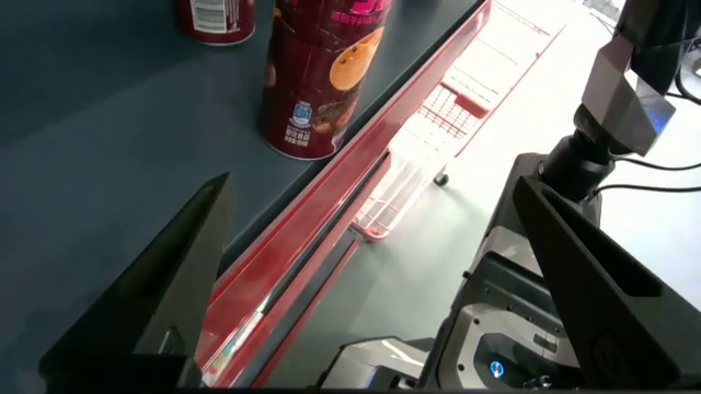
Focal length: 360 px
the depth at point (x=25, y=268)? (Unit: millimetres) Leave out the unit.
178

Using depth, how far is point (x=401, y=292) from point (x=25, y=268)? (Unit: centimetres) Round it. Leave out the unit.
126

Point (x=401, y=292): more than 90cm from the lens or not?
yes

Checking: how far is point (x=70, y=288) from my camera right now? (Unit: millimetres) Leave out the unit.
179

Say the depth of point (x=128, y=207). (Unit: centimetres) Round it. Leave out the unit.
21

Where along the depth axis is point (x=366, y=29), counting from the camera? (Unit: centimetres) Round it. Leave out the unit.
19

